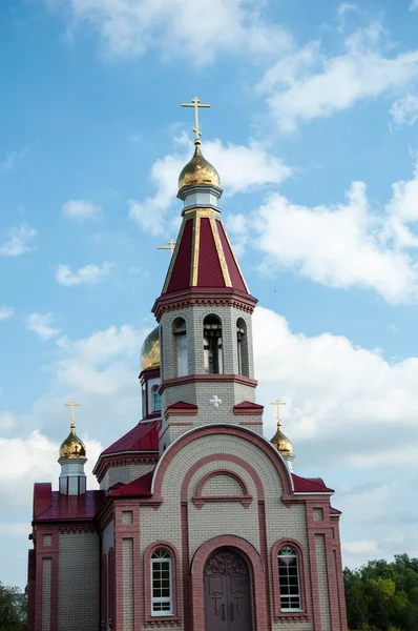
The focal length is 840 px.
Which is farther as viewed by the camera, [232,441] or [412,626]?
[412,626]

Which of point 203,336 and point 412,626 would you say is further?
point 412,626

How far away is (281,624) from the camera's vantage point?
19.6 meters

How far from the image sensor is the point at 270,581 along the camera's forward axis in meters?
19.9

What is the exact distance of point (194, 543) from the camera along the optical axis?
19.9 meters

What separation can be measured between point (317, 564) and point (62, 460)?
445 inches

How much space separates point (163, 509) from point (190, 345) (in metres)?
4.25

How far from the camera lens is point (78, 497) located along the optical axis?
90.9ft

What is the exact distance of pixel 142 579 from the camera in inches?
762

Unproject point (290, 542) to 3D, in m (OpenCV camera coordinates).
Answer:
(1.98, 5.49, 20.30)

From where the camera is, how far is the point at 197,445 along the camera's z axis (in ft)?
67.6

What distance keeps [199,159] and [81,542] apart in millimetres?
12161

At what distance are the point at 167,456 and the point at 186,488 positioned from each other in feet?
2.91

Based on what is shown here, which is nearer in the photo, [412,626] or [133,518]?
[133,518]

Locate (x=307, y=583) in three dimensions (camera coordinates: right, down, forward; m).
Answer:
(2.35, 6.40, 20.02)

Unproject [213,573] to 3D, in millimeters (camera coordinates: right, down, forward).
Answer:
(113, 6155, 19969)

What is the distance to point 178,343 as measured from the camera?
73.9 feet

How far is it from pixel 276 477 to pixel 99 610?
26.6ft

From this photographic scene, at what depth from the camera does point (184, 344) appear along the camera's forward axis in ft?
73.9

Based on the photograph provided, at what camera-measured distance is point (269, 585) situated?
19844 millimetres

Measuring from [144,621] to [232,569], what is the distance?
244 cm
